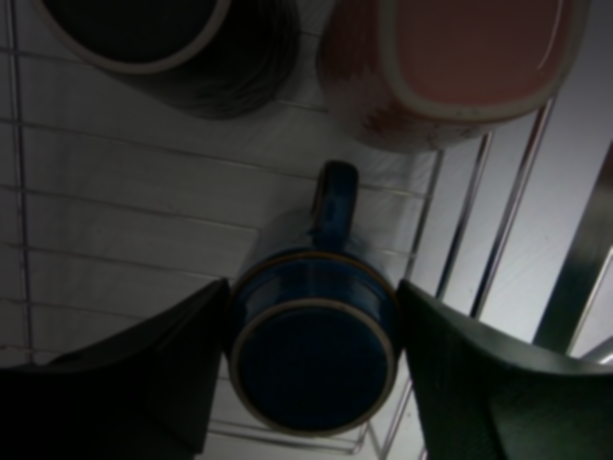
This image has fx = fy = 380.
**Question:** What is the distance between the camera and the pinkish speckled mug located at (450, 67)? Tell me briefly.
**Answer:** I'd estimate 3.1 in.

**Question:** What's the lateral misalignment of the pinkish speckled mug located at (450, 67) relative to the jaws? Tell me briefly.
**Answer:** Roughly 1.2 in to the right for the pinkish speckled mug located at (450, 67).

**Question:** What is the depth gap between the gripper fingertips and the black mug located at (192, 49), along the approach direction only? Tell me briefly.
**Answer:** Around 0.2 in to go.

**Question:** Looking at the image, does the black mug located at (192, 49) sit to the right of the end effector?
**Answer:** No.

